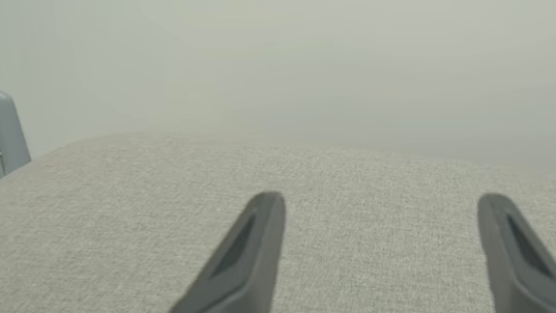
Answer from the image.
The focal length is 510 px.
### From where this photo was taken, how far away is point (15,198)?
0.416 meters

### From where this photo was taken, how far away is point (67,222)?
0.370 meters

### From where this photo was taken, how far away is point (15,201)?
0.412 meters

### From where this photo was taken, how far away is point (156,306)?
0.283 meters

